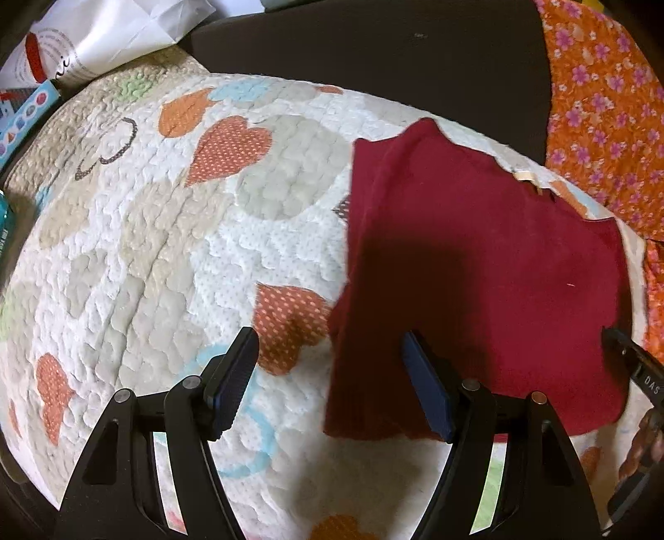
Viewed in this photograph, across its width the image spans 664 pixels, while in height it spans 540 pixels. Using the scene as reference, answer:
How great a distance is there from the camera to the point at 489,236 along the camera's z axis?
0.507 feet

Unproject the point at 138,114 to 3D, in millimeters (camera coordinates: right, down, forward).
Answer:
(-276, -230, 239)

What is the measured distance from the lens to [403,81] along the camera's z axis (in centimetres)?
27.5

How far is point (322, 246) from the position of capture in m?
0.193

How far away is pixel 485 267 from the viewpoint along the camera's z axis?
14.4 cm

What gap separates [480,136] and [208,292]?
0.375 m

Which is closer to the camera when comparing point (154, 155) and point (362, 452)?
point (362, 452)

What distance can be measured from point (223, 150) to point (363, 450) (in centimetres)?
28.4

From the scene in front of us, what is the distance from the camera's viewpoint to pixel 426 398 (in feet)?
0.261

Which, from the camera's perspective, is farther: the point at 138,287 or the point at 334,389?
the point at 138,287

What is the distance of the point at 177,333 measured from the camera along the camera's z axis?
160 millimetres

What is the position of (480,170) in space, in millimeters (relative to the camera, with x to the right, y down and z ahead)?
(140, -93, 191)

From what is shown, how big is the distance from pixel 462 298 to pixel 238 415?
160mm

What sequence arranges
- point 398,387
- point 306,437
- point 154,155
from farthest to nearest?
1. point 154,155
2. point 306,437
3. point 398,387

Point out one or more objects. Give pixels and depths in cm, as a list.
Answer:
- heart-print quilt [174, 258]: 18.0 cm
- dark red garment [477, 270]: 14.3 cm
- tan neck label [524, 175]: 20.8 cm

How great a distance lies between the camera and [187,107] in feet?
0.808

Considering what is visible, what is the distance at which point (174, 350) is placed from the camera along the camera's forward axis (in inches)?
6.10

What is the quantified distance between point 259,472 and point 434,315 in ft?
0.494
